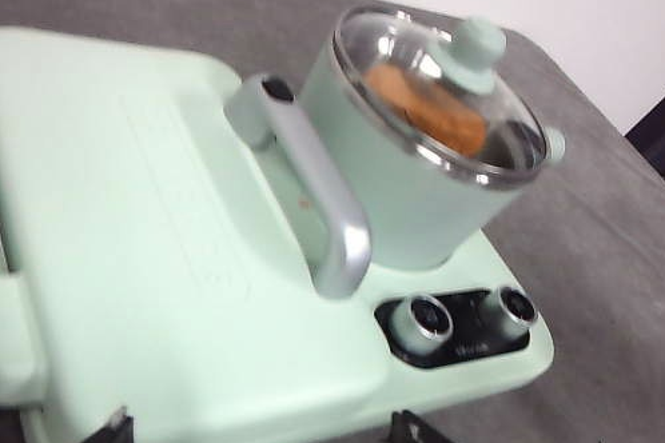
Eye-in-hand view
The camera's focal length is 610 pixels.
Question: Does the knob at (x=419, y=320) fall inside a 15 cm radius around the gripper's fingertips?
a) Yes
b) No
Answer: b)

Question: Which sideways direction, as seen in the image, moves the gripper toward the lid?
a) right
b) left
Answer: a)

Question: To put the knob at the lid, which way in the frame must it move? Choose up or down.
a) down
b) up
Answer: b)

